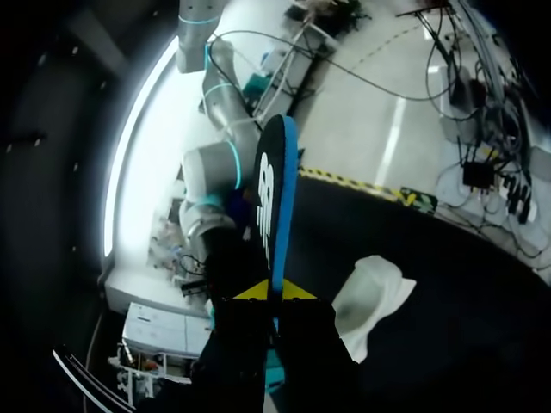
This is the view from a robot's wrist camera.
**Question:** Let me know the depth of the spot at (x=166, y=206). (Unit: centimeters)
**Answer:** It's about 265.4 centimeters away.

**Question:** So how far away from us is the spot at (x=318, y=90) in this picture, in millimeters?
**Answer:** The camera is 2391 millimeters from the spot at (x=318, y=90).

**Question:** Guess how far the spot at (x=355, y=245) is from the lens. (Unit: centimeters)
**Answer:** Around 36.6 centimeters.

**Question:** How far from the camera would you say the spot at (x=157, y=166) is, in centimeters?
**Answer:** That's 242.4 centimeters.

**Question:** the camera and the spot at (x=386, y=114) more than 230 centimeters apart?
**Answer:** No.

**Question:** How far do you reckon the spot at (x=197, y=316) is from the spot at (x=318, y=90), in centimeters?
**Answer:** Straight line: 447.6 centimeters.

